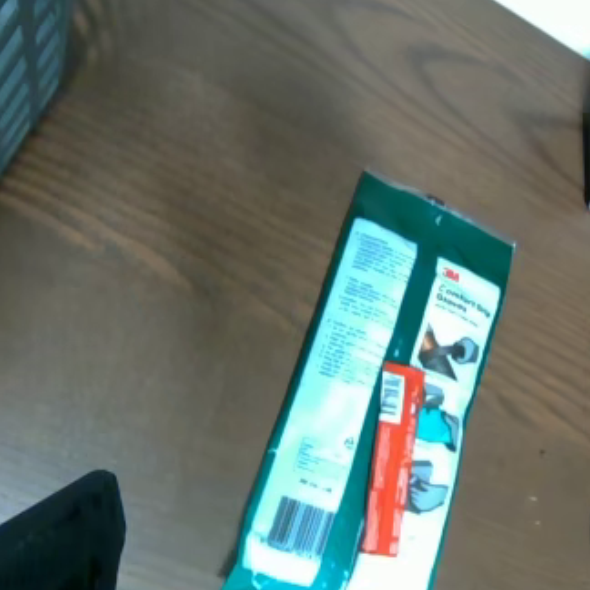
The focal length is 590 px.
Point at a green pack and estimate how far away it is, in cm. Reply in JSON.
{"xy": [416, 277], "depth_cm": 43.2}
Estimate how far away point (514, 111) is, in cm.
51.2
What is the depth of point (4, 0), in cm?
23.0
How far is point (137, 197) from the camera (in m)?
0.384
